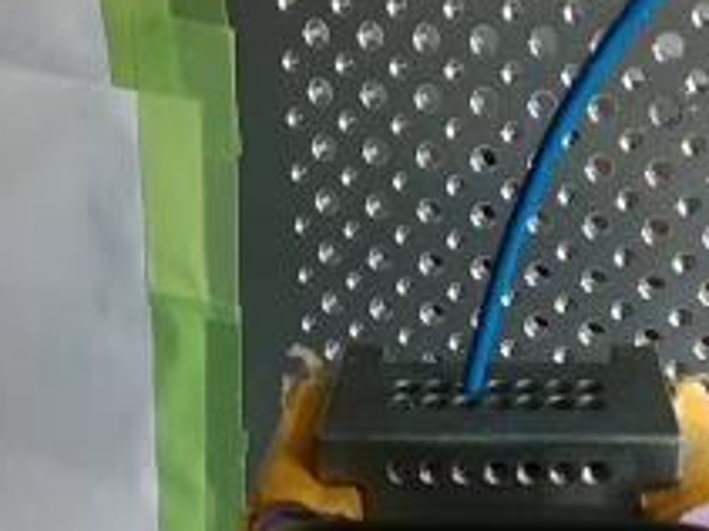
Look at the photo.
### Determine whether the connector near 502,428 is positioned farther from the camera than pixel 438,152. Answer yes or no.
No.

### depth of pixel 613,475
12.1 cm.

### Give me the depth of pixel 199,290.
41.0 cm.

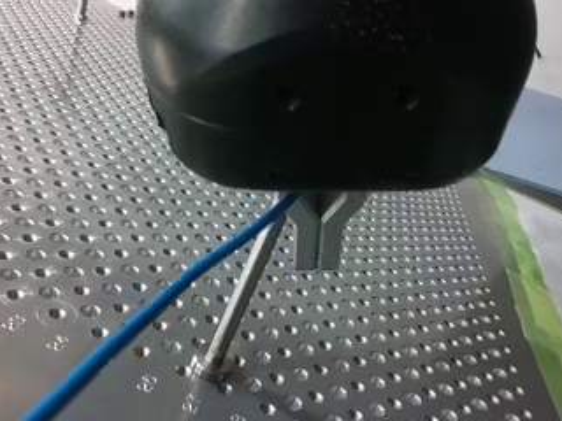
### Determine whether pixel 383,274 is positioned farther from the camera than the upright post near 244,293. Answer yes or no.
Yes.

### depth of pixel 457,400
28.4 cm.

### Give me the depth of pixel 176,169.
40.6 cm.

